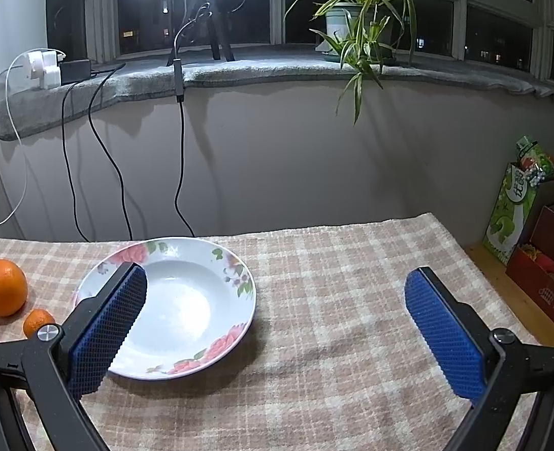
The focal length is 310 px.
<question>Point (388, 388) — depth in millimetres? Format: JSON</question>
<answer>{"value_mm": 222}</answer>
<question>How far back from the lens is point (319, 185) in millimetres? Format: JSON</question>
<answer>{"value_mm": 584}</answer>
<question>Looking at this photo, is point (296, 420) farther from the camera than point (286, 112)? Format: JSON</question>
<answer>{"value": false}</answer>
<question>Compute the depth of point (373, 328) in camera coordinates. Measure in millimetres. Format: JSON</question>
<answer>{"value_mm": 278}</answer>
<question>Could you tell me how far apart point (219, 444) and point (373, 328) really are in millimetres? Format: JSON</question>
<answer>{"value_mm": 173}</answer>
<question>How far away from the viewer does point (219, 444) sit in millimetres? Format: JSON</question>
<answer>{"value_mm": 186}</answer>
<question>Estimate depth: point (123, 378). Measure in millimetres. Format: JSON</question>
<answer>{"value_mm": 226}</answer>
